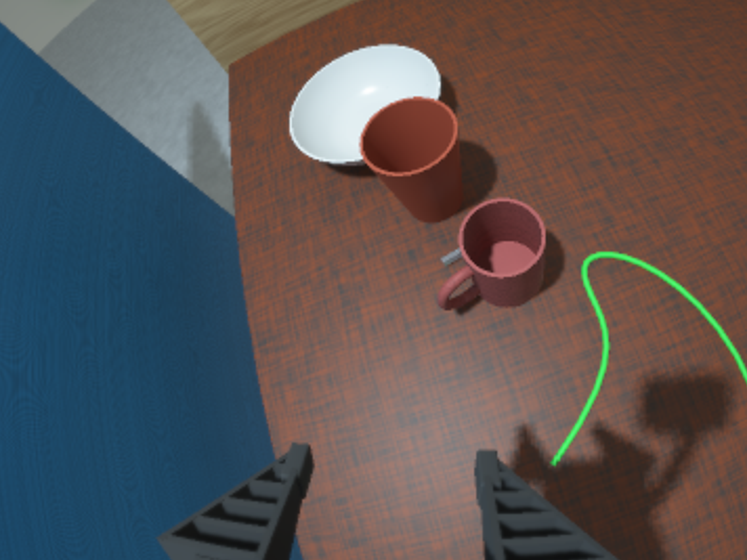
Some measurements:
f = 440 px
Does pointing the jaws straight at the cup seen at (x=410, y=147) require an upward or a downward shift in the gripper camera image? Tell me briefly. Answer: Direction: up.
Is the mug seen at (x=498, y=248) still farther away than 0.5 m along the line the tool tip is pointing? Write 1 for yes and 0 for no. Answer: 0
Give the depth of the cup seen at (x=410, y=147) relative to the camera. No need to be exact. Tell me briefly. Answer: It's about 0.42 m away.
How far should the hand move laterally to line up with point (x=368, y=544)? No need to be exact. Tell me briefly. Answer: Estimate: 0.05 m left.
sideways offset the mug seen at (x=498, y=248) vs gripper
No need to be exact. Tell me briefly. Answer: Should be 0.07 m right.
After a 0.064 m push forward along its pointing axis, is the end effector still shy of point (x=368, y=544)? Write 1 for yes and 0 for no. Answer: 1
Left or right of the claw is point (x=615, y=321)? Tell me briefly. Answer: My answer: right.
